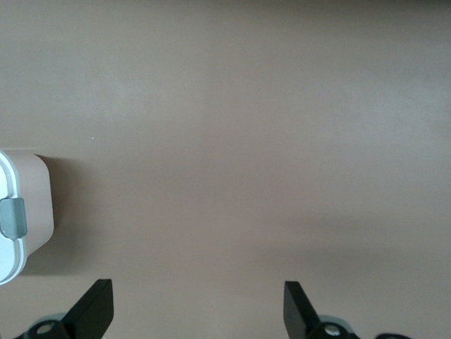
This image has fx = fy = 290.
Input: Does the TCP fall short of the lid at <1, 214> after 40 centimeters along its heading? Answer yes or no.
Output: no
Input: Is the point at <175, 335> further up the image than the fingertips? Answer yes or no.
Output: No.
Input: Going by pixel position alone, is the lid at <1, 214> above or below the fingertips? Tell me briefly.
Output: In the camera image, the lid at <1, 214> is above the fingertips.
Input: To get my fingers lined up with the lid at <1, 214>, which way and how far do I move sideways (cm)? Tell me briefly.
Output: 33.4 centimeters to the left, roughly.
